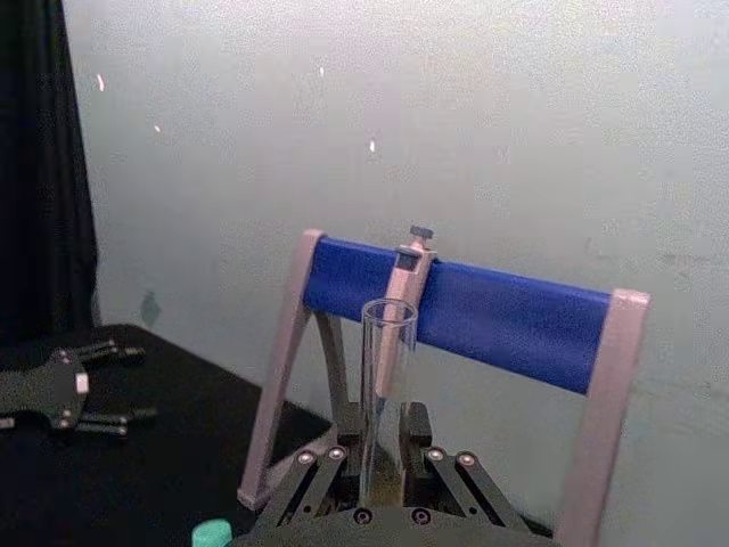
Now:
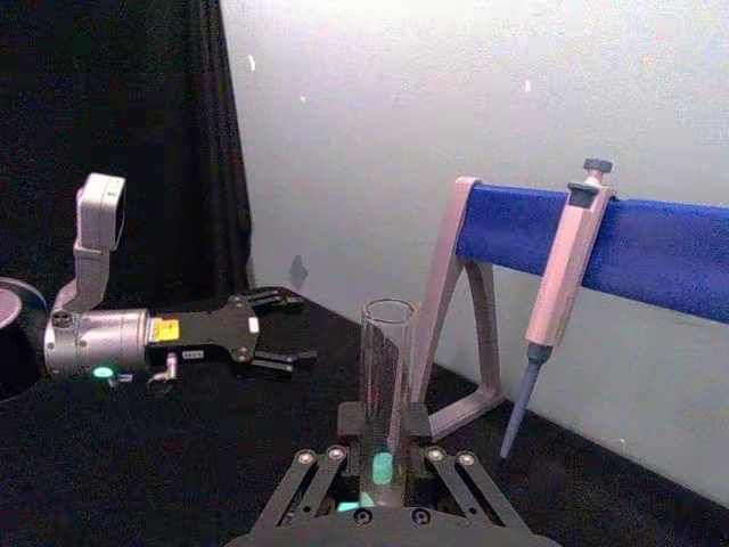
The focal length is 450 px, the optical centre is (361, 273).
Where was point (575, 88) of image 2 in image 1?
[412, 152]
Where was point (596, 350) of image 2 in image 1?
[434, 390]
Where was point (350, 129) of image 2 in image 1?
[206, 166]
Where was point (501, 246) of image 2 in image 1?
[344, 299]
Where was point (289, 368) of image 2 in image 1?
[123, 430]
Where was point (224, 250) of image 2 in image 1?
[63, 284]
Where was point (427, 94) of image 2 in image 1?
[283, 140]
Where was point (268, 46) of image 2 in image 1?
[119, 68]
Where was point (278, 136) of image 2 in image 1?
[129, 164]
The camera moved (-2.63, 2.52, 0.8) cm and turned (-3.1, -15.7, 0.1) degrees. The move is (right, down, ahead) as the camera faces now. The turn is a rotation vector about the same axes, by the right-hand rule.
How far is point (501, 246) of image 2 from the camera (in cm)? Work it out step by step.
Same point in image 1: (344, 299)
Lens distortion: small
Corrected for the turn = (344, 299) rotated by (3.1, 15.7, -0.1) degrees = (469, 275)
Shift in x = 469 - 501 = -32 px
Pixels from centre = 469 - 361 = 108 px
Depth = (focal length × move right - pixels from centre × move ahead) / shift = (450 × (-2.63) - 108 × 0.8) / (-32) = (-1183.5 - 86.4) / (-32) = -1269.9 / (-32) = 39.7 cm
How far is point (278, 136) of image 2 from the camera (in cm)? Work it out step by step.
Same point in image 1: (129, 164)
Lens distortion: small
Corrected for the turn = (129, 164) rotated by (3.1, 15.7, -0.1) degrees = (267, 150)
Shift in y = 150 - 136 = 14 px
Pixels from centre = 150 - 273 = -123 px
Depth = (focal length × move down - pixels from centre × move ahead) / shift = (450 × 2.52 - (-123) × 0.8) / 14 = (1134 - (-98.4)) / 14 = 1232.4 / 14 = 88.0 cm
